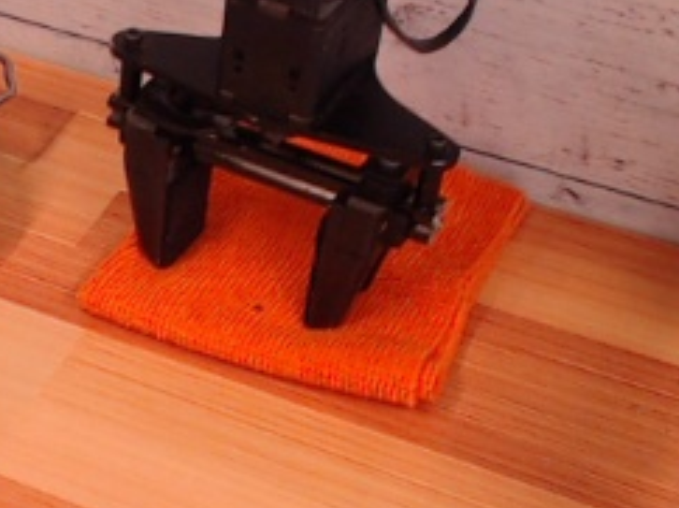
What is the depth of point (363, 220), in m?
0.46
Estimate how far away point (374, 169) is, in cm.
46.0
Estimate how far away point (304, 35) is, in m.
0.43
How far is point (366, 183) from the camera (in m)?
0.46
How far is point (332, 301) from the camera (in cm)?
48.0
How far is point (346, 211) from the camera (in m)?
0.46
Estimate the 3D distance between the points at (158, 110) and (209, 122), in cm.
1.5
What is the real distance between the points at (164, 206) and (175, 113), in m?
0.03
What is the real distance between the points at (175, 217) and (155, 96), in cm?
4.1
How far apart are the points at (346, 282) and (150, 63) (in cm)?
8.2
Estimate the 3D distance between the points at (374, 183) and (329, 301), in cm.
4.0
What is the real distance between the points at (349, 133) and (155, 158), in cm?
5.9
